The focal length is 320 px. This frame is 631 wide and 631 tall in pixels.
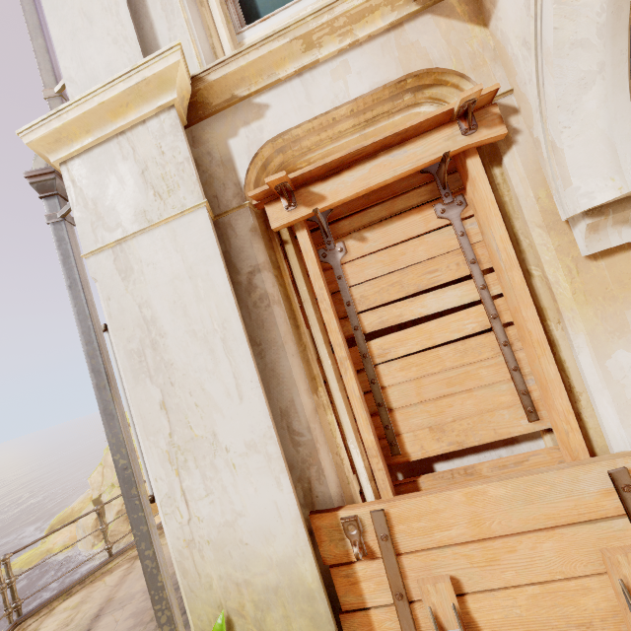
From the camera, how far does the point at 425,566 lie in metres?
1.97

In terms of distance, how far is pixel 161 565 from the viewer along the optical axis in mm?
2342

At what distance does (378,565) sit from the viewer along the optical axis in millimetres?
2023

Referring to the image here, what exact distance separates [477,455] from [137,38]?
3917mm

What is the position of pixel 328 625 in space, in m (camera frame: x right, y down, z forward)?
(0.08, 1.86, 1.89)

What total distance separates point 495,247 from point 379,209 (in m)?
0.81

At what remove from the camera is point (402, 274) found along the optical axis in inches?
88.0

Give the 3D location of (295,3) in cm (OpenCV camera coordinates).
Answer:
(-16, -244, 247)

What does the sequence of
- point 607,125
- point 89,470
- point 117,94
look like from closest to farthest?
point 607,125
point 117,94
point 89,470

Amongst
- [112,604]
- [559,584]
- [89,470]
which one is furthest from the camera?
[89,470]

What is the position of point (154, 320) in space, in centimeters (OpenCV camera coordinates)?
(-109, 4, 214)

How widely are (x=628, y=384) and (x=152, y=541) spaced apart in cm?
330

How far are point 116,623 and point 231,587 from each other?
12.3 ft

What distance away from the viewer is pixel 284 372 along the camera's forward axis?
2203 millimetres

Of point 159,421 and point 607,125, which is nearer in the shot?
point 607,125

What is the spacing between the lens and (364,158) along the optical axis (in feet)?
6.89

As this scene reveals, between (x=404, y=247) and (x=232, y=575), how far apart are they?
2.45m

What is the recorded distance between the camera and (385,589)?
2.01 meters

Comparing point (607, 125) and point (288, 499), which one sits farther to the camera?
point (288, 499)

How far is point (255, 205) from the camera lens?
2270mm

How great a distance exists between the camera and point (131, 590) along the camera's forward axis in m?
4.76

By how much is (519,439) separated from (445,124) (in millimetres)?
2162

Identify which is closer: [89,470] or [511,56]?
[511,56]
